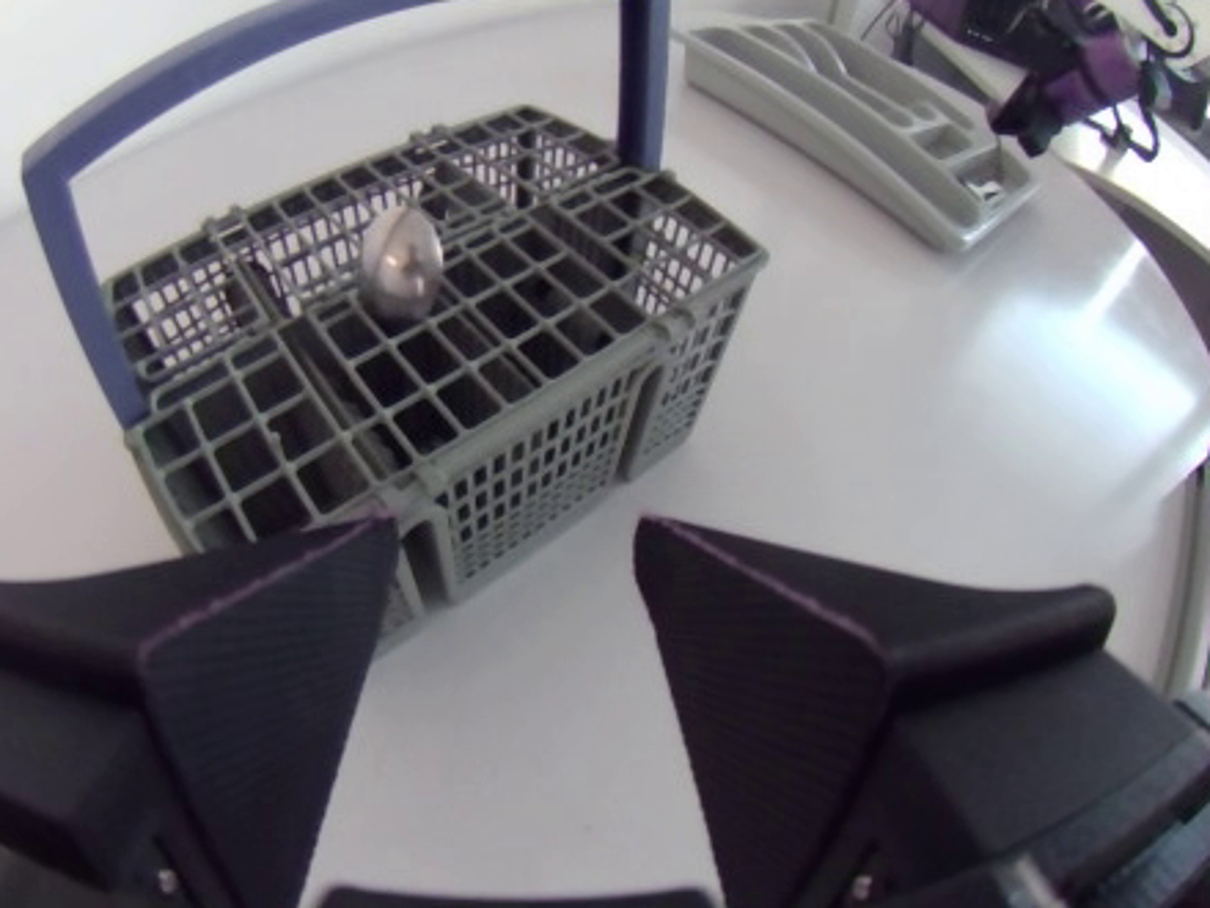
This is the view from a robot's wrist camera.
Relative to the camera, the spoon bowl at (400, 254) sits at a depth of 17.8cm.
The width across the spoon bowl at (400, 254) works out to 2.6cm.
